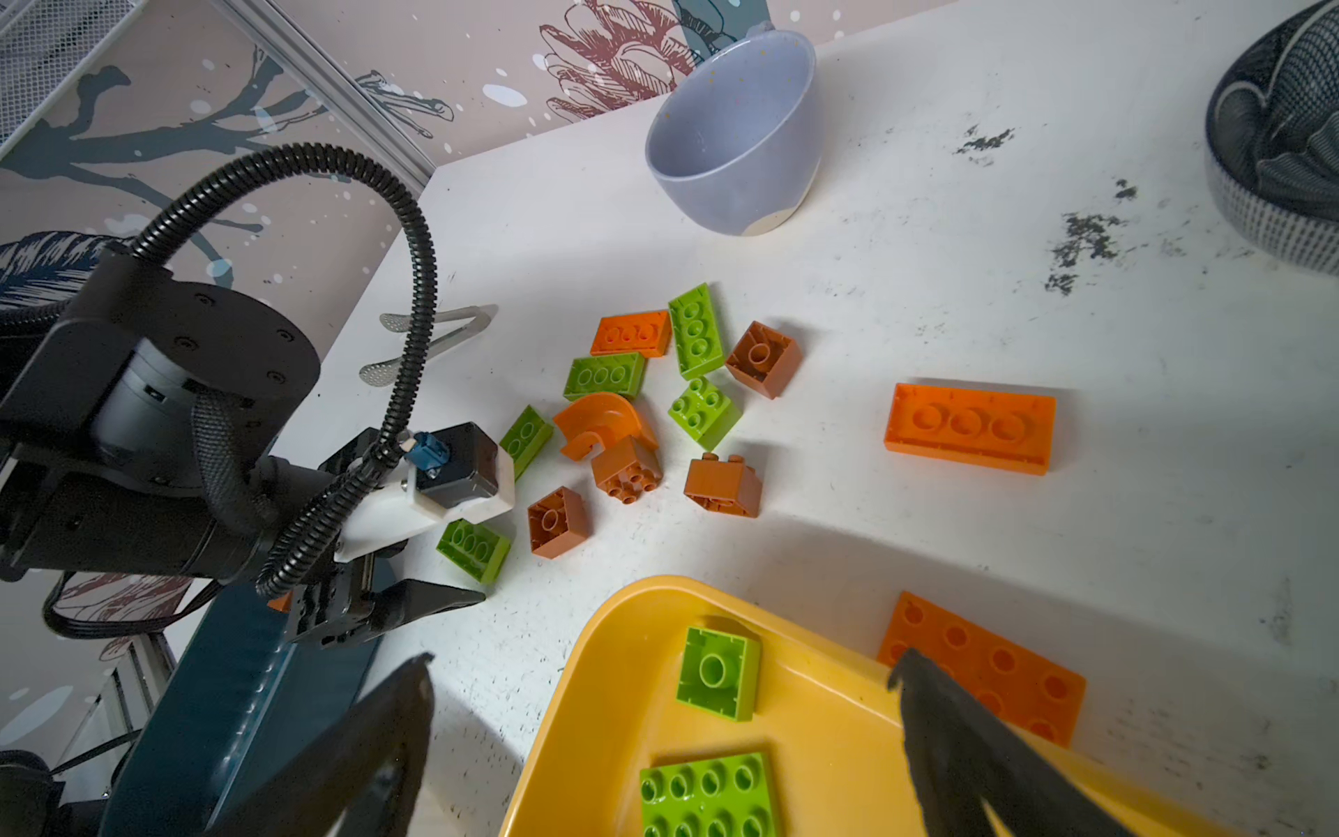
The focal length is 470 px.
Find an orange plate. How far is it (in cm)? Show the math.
Position in the image: (964, 425)
Edges: (966, 462), (974, 390)
Span in the image = sqrt((974 - 966)**2 + (462 - 390)**2) = 72 px
Physical span ~ 3.3 cm
Depth = focal length * physical span / span in the image = 470 * 3.3 / 72 = 21.5 cm
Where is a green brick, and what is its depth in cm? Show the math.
Position in the image: (718, 675)
Edges: (681, 667), (756, 681)
Span in the image = sqrt((756 - 681)**2 + (681 - 667)**2) = 76 px
Physical span ~ 3.5 cm
Depth = focal length * physical span / span in the image = 470 * 3.5 / 76 = 21.6 cm
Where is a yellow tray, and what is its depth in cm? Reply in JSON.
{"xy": [825, 727], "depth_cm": 20.2}
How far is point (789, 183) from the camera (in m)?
0.300
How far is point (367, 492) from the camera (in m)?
0.227
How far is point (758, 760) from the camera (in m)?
0.201
